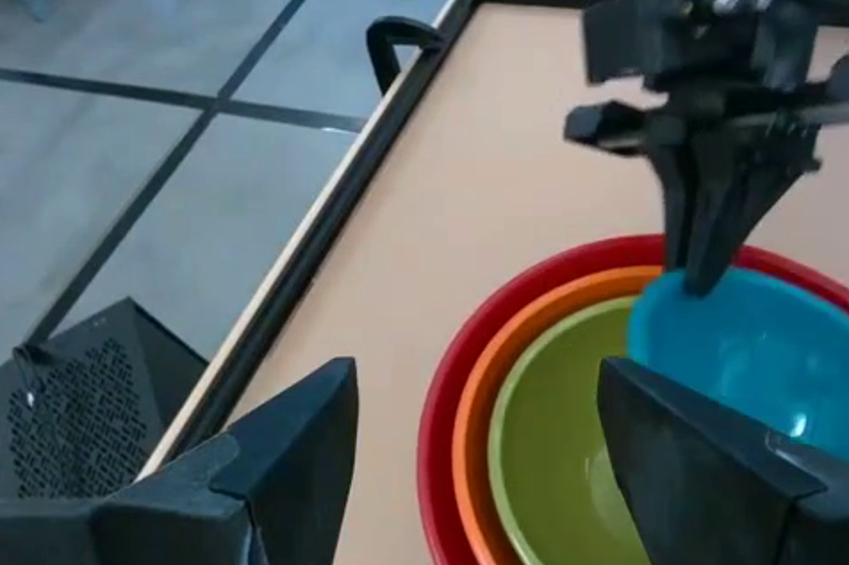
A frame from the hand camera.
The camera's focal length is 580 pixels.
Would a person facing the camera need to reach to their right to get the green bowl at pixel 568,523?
no
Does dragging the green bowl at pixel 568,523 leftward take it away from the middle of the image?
no
